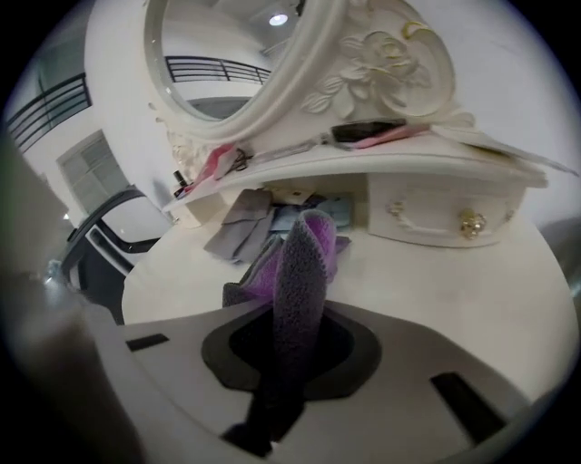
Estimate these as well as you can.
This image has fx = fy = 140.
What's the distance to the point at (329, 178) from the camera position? approximately 21.7 centimetres
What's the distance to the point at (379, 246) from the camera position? approximately 12.8 centimetres
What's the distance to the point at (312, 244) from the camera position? approximately 7.2 centimetres
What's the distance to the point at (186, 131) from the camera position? approximately 23.7 centimetres
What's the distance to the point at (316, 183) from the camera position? approximately 23.1 centimetres
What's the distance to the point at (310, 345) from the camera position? approximately 6.7 centimetres
